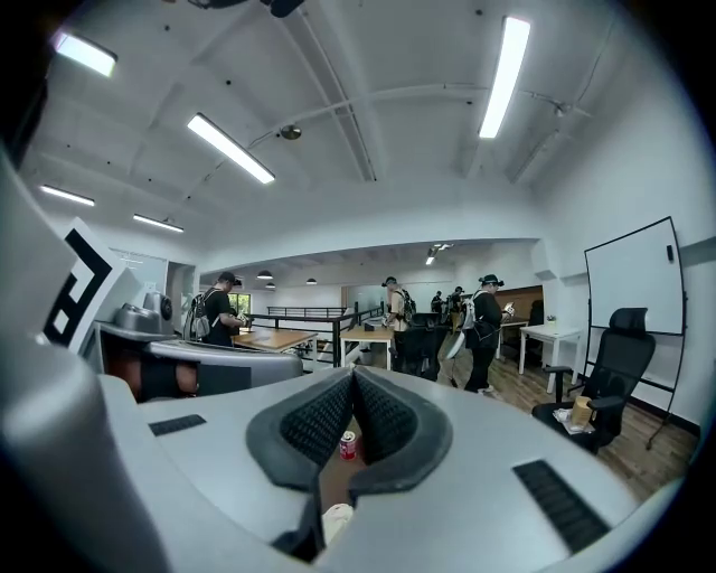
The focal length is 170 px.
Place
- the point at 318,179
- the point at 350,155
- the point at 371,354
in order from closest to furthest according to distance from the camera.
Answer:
1. the point at 350,155
2. the point at 318,179
3. the point at 371,354

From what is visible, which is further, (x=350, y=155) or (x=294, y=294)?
(x=294, y=294)

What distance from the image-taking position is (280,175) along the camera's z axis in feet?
8.654

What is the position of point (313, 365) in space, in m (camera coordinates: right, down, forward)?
(-0.702, 1.377, 2.594)

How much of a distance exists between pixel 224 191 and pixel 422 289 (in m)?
5.783

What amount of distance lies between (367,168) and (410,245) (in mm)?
1432

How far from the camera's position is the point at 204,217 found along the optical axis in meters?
3.577

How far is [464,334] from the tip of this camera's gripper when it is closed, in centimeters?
228.9

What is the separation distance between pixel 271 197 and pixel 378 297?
12.987 ft

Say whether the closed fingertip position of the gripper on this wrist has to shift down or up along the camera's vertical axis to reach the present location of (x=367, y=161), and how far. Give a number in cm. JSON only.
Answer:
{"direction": "up", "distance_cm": 190.5}

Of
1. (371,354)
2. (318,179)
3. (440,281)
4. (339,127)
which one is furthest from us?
(440,281)

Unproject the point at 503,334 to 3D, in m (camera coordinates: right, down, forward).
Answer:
(3.292, 1.146, 2.956)

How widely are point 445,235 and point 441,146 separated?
1.345 meters

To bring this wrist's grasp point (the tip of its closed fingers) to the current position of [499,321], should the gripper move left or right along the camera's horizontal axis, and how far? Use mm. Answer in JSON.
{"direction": "right", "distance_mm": 1670}

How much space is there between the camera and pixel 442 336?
1.675 meters

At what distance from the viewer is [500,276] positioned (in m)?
3.384

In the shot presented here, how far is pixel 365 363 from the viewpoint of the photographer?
10.298 feet

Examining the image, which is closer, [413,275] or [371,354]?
[371,354]

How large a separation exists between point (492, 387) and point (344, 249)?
3.018 meters

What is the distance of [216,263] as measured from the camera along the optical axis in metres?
3.662

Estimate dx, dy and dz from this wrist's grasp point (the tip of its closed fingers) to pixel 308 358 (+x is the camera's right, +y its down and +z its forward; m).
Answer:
(-0.918, 1.418, 2.924)

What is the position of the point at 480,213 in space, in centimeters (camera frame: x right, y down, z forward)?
(191.9, -107.2, 214.7)

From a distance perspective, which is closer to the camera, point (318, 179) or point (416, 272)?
point (318, 179)

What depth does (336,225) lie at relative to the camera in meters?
2.796

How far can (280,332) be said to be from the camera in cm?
258.6

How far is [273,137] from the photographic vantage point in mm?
1775

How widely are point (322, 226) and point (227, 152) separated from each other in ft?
6.008
